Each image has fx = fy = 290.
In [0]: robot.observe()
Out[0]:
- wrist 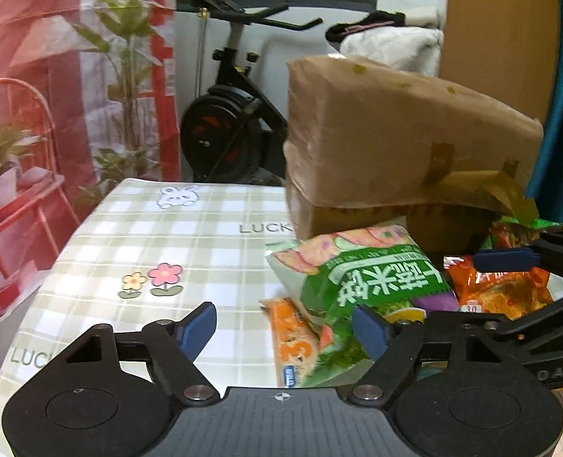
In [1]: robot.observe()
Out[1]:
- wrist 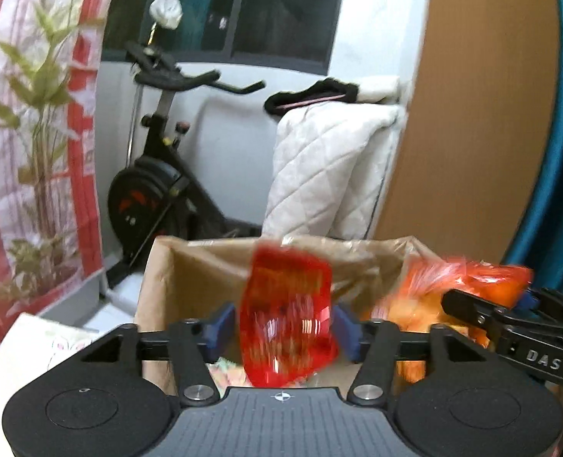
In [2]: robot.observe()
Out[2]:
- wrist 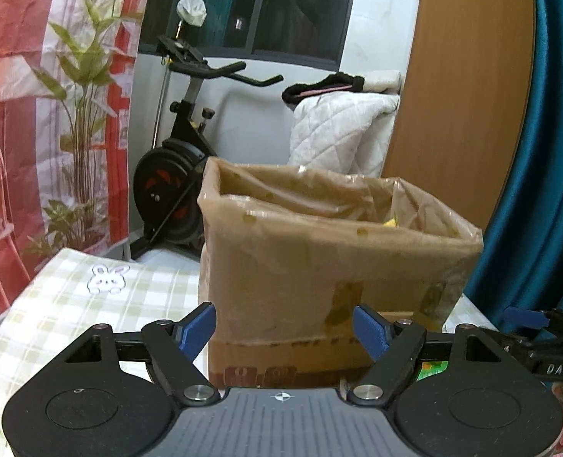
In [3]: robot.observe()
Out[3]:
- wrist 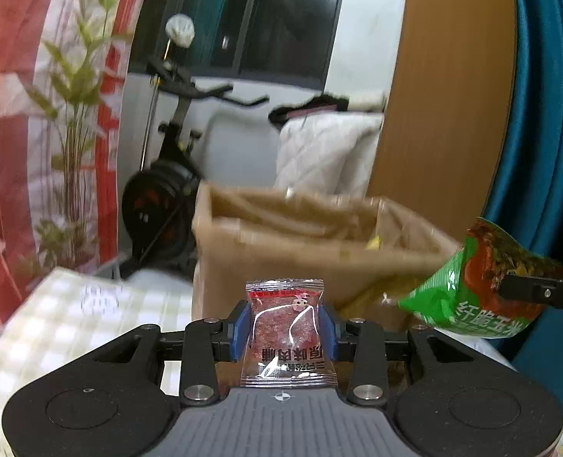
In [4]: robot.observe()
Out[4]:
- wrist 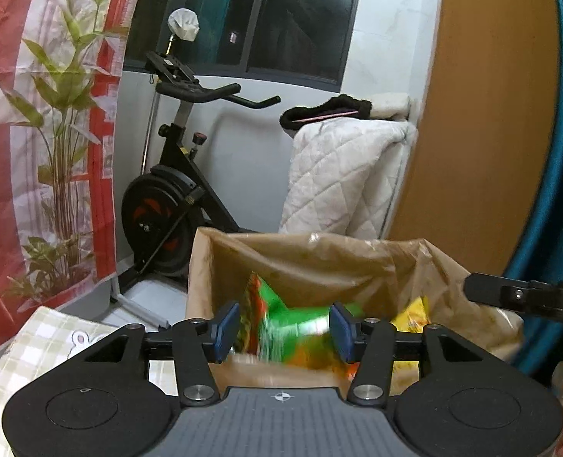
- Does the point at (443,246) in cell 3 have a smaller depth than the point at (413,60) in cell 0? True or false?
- True
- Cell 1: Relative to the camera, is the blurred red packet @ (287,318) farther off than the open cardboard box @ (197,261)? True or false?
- False
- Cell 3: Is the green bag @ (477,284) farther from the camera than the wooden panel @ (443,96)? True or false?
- False
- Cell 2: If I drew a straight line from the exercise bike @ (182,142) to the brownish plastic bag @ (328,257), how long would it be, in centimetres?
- 107.9 cm
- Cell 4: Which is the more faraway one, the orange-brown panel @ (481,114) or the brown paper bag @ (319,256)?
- The orange-brown panel
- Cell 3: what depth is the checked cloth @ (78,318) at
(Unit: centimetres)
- 35.4 cm
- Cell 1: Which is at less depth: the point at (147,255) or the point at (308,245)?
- The point at (308,245)
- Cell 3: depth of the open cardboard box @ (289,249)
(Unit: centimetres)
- 22.0 cm
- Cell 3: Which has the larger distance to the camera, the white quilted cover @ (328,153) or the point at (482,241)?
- The white quilted cover @ (328,153)
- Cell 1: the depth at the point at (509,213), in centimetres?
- 45.0 cm
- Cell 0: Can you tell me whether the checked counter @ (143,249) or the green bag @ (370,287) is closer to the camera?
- The green bag
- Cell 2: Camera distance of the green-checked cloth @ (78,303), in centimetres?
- 35.1 cm
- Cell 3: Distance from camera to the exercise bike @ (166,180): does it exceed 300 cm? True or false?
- False
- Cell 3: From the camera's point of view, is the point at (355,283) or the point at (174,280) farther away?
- The point at (174,280)
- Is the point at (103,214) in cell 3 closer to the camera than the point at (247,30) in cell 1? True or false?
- True
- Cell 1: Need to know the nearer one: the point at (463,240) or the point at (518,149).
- The point at (518,149)
